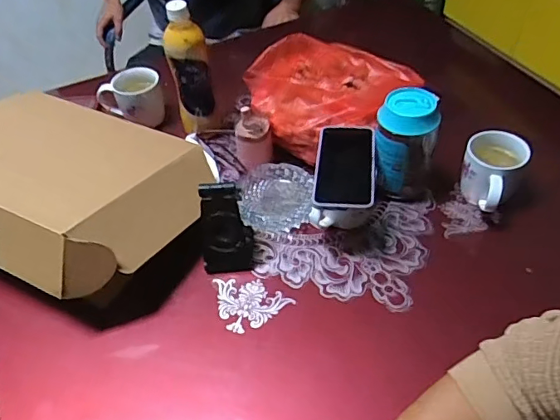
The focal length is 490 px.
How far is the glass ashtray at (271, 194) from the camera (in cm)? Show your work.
Edges: (238, 202), (311, 201)
Actual size ≈ 11.0 cm
Apparent size = √((311 − 238)² + (202 − 201)²) = 73 px
Depth = focal length × actual size / apparent size = 490 × 11.0 / 73 = 73.8 cm
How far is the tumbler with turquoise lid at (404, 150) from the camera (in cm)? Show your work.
Edges: (415, 87), (392, 197)
Actual size ≈ 16.0 cm
Apparent size = √((415 − 392)² + (197 − 87)²) = 112 px
Depth = focal length × actual size / apparent size = 490 × 16.0 / 112 = 70.0 cm
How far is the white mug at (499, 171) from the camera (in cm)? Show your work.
Edges: (508, 131), (473, 205)
Actual size ≈ 11.4 cm
Apparent size = √((508 − 473)² + (205 − 131)²) = 82 px
Depth = focal length × actual size / apparent size = 490 × 11.4 / 82 = 68.1 cm
